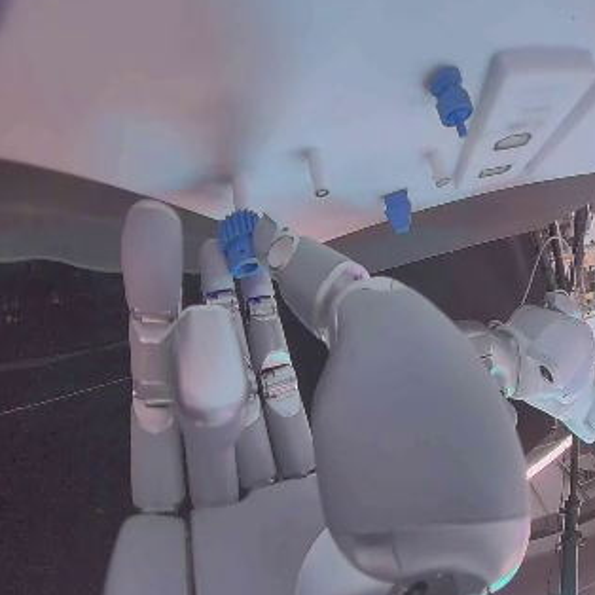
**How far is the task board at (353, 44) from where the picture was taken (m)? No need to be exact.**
0.07

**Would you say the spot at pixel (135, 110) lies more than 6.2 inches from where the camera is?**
No

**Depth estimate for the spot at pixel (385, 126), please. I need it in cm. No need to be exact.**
11

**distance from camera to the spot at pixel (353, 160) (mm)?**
139

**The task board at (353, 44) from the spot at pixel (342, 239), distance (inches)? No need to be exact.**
9

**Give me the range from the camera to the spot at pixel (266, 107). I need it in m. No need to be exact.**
0.09

